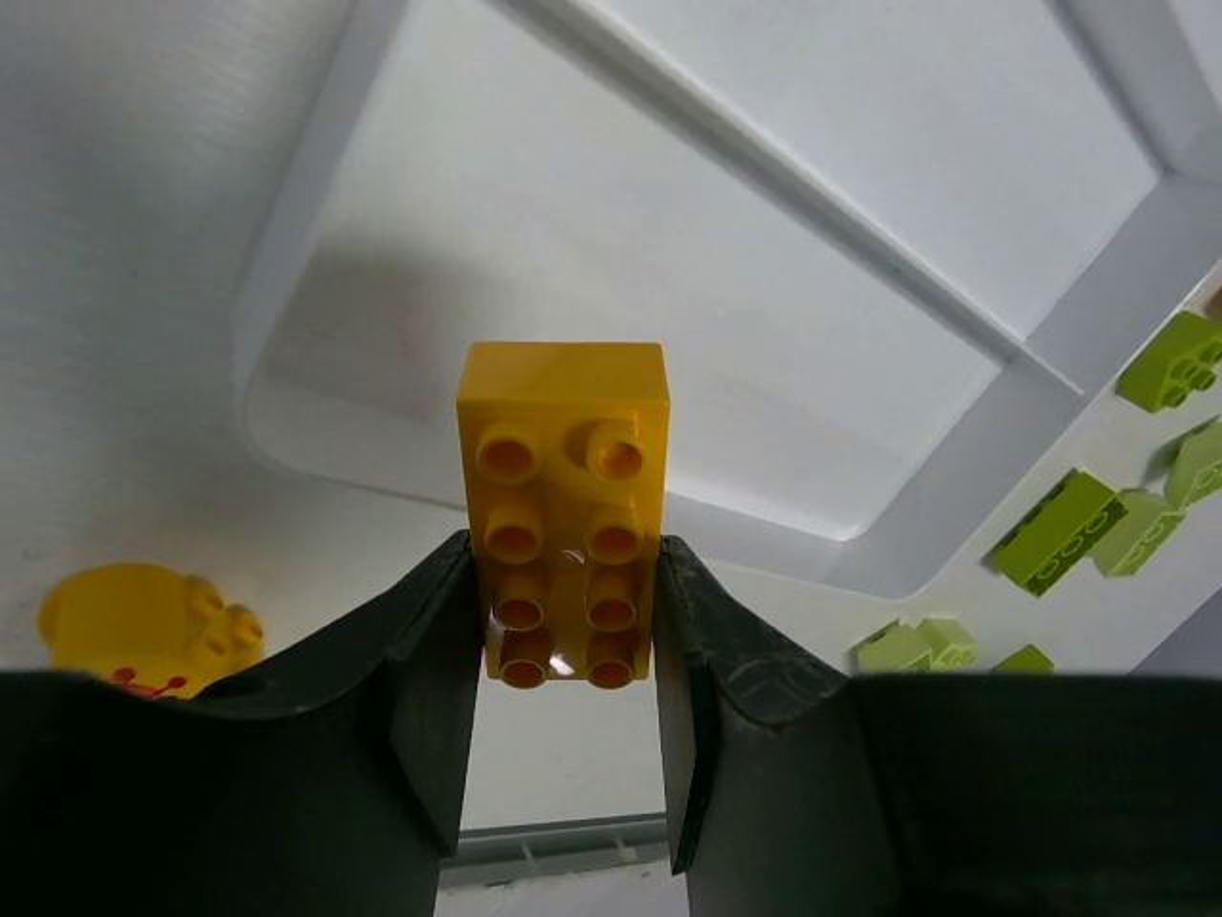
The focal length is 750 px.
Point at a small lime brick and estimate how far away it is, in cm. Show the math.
Location: (1121, 553)
Endpoints: (1101, 574), (1159, 497)
Apparent size = sqrt((1159 - 1101)**2 + (574 - 497)**2) = 96 px
True size ~ 5.1 cm
Depth = focal length * true size / apparent size = 750 * 5.1 / 96 = 39.8 cm
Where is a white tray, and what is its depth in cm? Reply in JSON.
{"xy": [898, 228], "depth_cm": 22.7}
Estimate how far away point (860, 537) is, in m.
0.32
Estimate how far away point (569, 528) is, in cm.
12.7
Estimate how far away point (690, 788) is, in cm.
8.6
